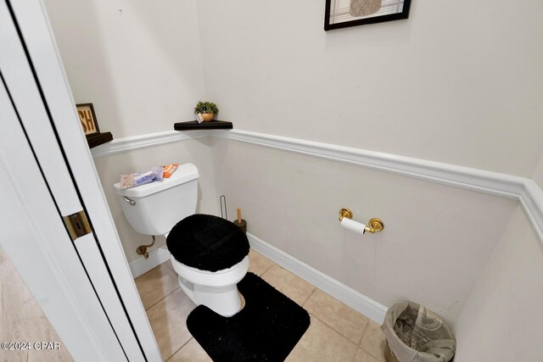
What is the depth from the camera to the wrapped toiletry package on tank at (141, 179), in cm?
121.0
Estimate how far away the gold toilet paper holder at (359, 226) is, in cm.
104.8
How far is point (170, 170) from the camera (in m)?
1.340
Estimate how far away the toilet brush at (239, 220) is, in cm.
168.6
